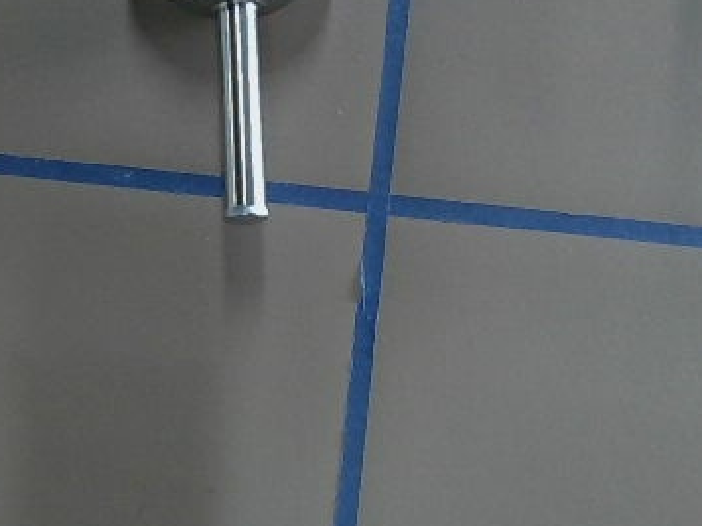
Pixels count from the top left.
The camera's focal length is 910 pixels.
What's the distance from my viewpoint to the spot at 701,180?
About 43.9 cm from the camera.
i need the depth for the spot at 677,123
That's 43.9 cm.
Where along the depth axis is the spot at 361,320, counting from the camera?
It's 42.6 cm away.
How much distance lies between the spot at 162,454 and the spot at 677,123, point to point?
It comes to 28.6 cm.
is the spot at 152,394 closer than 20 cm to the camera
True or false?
false
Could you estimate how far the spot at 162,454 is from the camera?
It's roughly 41.8 cm from the lens.
